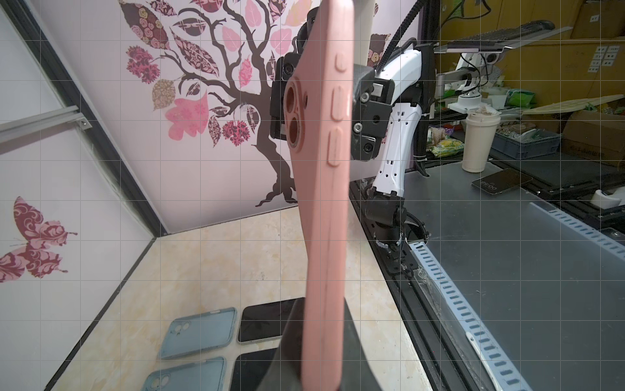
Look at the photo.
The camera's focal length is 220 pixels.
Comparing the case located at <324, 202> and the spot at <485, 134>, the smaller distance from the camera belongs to the case located at <324, 202>.
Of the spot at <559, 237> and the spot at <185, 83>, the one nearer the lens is the spot at <559, 237>.
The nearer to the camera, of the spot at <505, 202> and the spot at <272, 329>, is the spot at <272, 329>.
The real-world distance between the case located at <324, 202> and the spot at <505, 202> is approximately seven hundred ninety-seven millimetres.
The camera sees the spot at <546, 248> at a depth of four hundred ninety-six millimetres.
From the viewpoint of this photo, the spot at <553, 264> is four hundred sixty-three millimetres away.
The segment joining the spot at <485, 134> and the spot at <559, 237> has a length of three hundred thirty-seven millimetres.
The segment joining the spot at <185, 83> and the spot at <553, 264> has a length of one thousand twenty-one millimetres.
